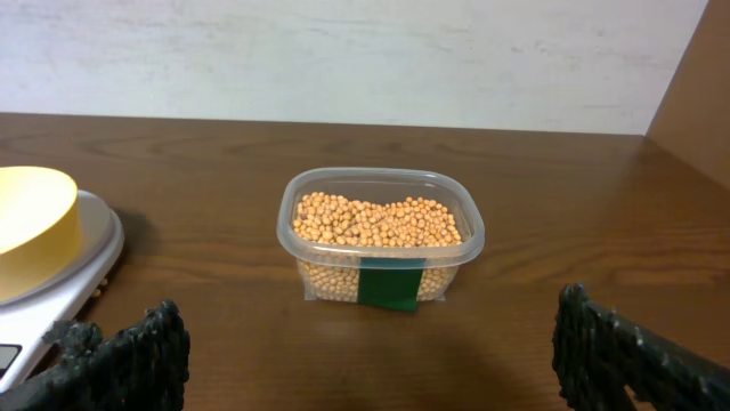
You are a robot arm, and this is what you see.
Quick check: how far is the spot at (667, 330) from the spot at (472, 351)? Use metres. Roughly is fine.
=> 0.17 m
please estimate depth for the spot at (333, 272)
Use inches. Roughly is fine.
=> 11 in
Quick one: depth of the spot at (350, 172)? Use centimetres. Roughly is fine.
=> 34 cm
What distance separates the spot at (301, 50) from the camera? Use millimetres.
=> 548 mm
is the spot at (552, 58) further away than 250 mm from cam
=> yes
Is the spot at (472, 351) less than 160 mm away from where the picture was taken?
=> no
